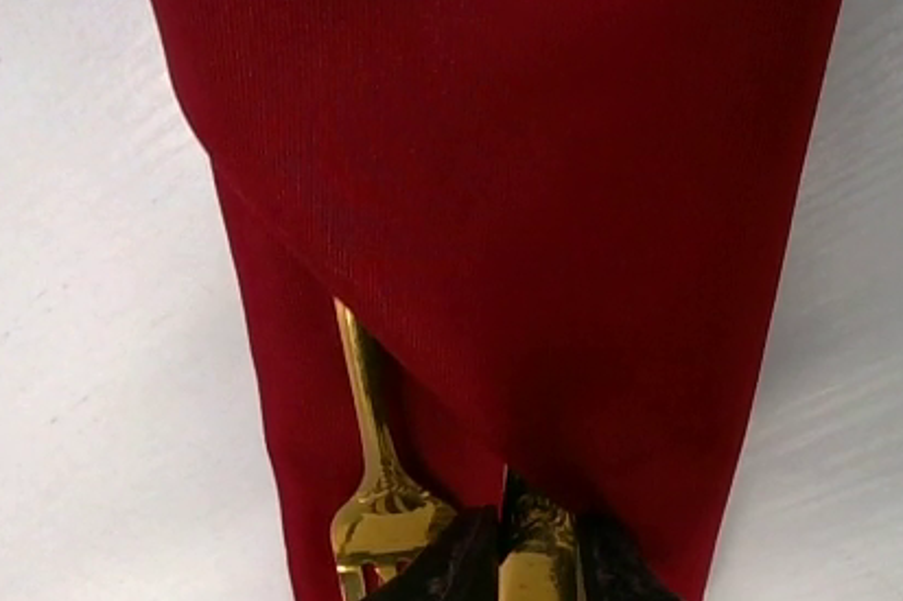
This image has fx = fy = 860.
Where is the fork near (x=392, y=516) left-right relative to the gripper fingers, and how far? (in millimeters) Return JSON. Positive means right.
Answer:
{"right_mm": -25}
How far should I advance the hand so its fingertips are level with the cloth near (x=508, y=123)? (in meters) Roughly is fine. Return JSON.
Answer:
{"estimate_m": 0.02}
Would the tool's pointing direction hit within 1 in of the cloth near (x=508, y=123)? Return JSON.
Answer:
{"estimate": false}
